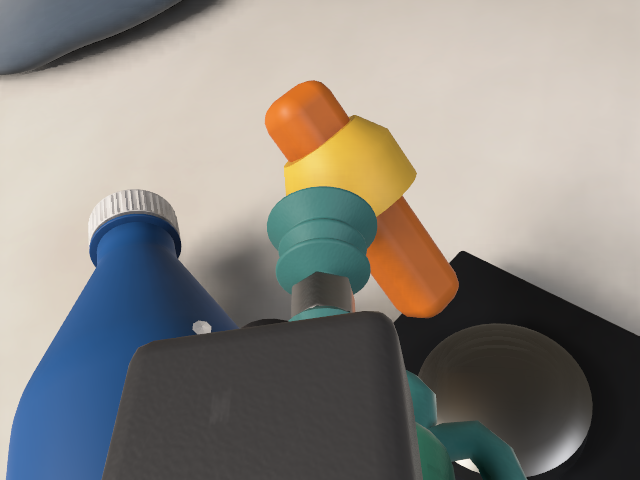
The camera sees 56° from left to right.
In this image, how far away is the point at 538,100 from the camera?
32.9cm

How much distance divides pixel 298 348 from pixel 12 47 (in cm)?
51.0

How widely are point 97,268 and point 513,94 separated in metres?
0.24

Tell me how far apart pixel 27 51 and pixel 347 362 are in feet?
1.66

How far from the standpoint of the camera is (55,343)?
0.603 ft

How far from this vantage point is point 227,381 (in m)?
0.06

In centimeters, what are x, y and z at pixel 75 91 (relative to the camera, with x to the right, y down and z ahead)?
(-18.7, -11.3, 45.8)

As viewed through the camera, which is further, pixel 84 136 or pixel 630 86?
pixel 84 136

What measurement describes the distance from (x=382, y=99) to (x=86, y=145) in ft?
0.65

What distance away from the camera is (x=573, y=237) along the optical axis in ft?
0.85

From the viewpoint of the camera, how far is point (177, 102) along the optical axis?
41.3 cm

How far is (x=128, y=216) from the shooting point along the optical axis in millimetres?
245

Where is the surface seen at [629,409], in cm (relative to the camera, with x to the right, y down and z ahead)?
(9.4, 5.2, 18.3)

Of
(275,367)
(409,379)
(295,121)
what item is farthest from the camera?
(295,121)

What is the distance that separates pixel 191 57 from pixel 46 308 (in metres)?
0.23

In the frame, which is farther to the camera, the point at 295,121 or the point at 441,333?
the point at 441,333

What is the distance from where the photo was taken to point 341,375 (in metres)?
0.06

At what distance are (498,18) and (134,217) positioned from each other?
0.28 metres

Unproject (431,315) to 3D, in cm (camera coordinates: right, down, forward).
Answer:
(3.1, 2.1, 16.8)

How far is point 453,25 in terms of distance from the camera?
402mm

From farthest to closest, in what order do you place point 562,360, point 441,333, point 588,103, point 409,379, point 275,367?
point 588,103
point 441,333
point 562,360
point 409,379
point 275,367

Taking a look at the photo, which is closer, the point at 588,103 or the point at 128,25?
the point at 588,103

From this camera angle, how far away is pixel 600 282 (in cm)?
24.2
